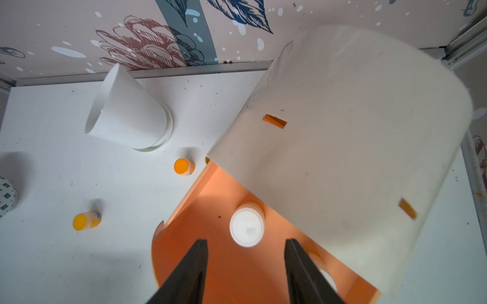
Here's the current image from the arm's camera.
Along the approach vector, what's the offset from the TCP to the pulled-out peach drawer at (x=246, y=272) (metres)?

0.047 m

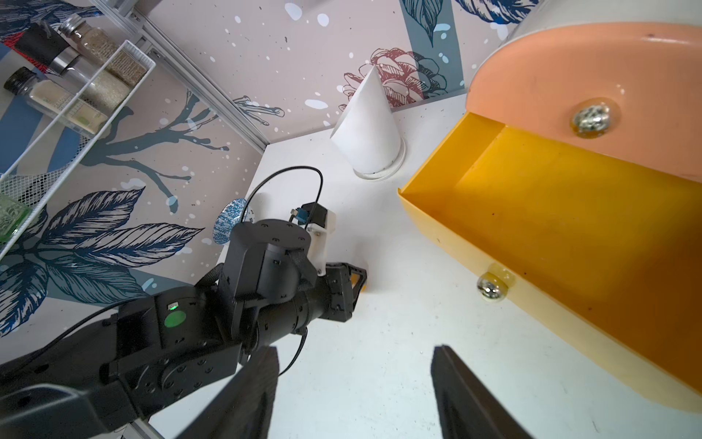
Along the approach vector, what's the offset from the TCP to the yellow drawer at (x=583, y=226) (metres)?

0.139 m

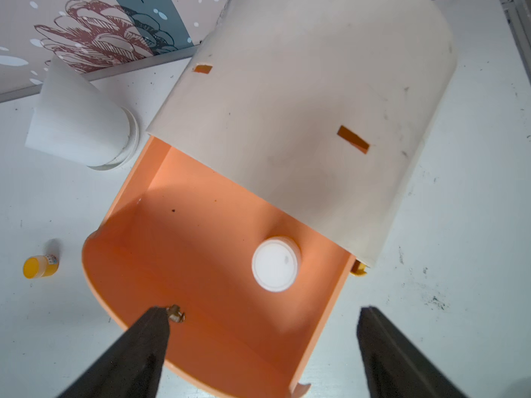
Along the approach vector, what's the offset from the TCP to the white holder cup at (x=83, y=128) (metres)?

0.278 m

